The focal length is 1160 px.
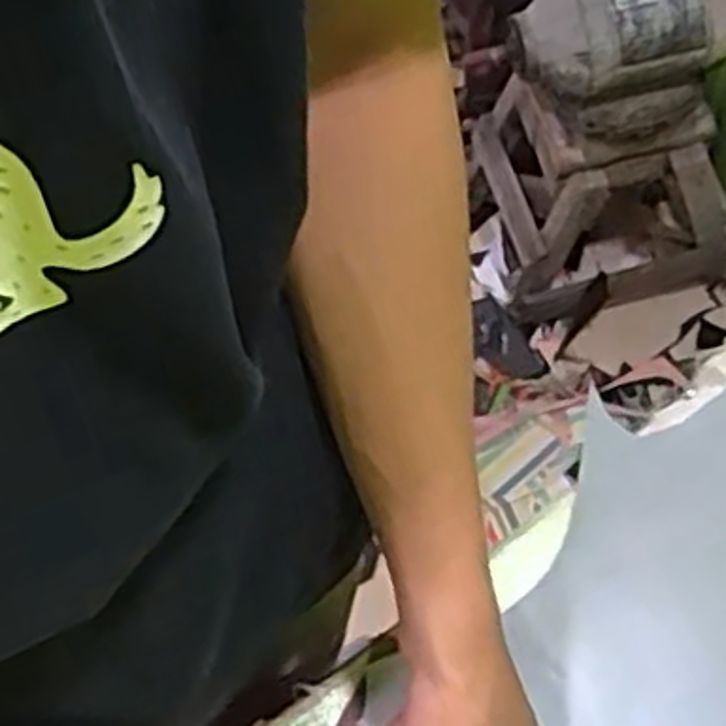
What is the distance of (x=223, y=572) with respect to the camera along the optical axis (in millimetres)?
449

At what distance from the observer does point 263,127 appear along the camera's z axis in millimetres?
311

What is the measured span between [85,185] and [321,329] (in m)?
0.185

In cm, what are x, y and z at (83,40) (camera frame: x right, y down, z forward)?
(-5.8, -6.7, 24.4)

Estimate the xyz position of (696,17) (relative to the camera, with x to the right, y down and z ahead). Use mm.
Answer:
(322, -333, 1104)

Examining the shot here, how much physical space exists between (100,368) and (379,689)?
30.9 centimetres

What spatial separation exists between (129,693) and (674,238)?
1.192 meters

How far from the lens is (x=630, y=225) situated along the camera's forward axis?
62.35 inches

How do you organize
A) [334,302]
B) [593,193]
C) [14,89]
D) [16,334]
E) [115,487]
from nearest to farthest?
[14,89] → [16,334] → [115,487] → [334,302] → [593,193]

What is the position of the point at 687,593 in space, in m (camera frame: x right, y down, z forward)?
(0.170, 0.120, 0.604)

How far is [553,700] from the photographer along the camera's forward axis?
57.8 cm

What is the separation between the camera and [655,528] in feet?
2.046

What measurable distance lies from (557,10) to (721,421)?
60.7 centimetres

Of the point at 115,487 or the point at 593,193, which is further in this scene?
the point at 593,193

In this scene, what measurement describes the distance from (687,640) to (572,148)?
75.6 cm

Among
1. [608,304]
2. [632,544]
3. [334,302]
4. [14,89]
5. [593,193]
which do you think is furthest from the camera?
[608,304]

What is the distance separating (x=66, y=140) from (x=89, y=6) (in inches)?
1.36

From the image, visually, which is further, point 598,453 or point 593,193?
point 593,193

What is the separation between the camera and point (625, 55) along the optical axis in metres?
1.112

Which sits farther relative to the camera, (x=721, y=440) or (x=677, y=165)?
(x=677, y=165)

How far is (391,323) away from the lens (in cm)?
43.6

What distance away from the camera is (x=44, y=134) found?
260 millimetres

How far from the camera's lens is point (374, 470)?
46.8cm
